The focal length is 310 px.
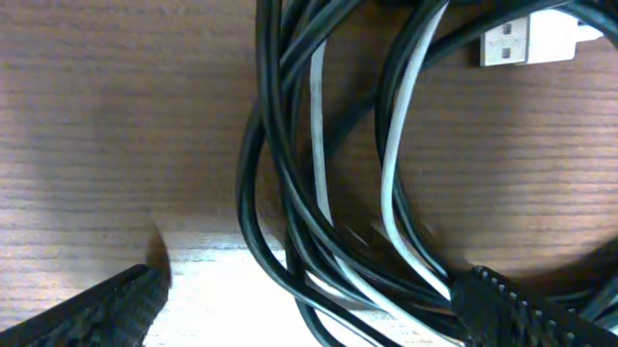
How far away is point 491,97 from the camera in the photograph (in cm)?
9.1

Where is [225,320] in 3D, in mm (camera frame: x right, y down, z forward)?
(-28, 48, 103)

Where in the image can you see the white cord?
(320, 145)

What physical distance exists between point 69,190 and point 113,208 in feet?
0.041

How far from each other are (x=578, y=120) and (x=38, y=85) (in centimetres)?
15.4

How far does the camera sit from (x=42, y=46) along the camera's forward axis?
78mm

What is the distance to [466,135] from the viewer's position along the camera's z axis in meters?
0.093

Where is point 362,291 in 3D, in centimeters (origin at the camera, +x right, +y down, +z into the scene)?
(1.5, 3.3, 8.9)

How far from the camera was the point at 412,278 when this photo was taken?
0.330 ft

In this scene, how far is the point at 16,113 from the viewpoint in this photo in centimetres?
8.1

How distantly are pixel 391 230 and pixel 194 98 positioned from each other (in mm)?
64

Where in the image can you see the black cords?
[263, 193]

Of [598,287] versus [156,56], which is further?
[598,287]

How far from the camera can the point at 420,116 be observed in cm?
9.1

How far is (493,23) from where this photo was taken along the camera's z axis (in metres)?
0.081

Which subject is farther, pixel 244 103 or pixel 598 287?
pixel 598 287

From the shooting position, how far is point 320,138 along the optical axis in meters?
0.086

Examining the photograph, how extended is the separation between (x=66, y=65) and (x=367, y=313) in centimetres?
11.4
